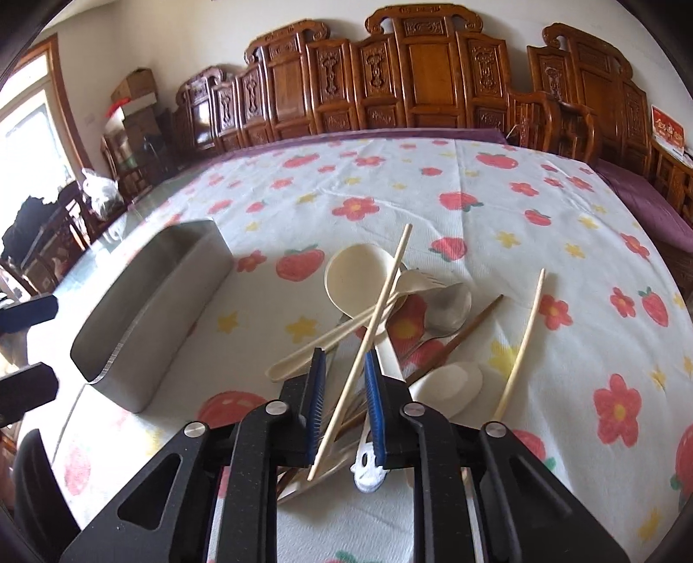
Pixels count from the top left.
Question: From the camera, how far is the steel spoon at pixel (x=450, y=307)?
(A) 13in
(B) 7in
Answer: B

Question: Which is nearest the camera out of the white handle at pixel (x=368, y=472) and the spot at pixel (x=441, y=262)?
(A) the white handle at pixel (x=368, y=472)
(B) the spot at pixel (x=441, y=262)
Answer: A

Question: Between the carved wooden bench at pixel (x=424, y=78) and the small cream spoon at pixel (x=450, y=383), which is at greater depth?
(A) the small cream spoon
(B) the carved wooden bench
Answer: B

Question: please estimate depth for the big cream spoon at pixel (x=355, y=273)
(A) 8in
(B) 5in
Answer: A

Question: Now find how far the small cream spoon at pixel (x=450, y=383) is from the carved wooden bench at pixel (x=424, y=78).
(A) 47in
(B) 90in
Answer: A

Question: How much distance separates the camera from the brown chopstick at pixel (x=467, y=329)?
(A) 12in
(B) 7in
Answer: B

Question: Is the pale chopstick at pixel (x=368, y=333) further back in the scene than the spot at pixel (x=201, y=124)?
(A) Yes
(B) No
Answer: B

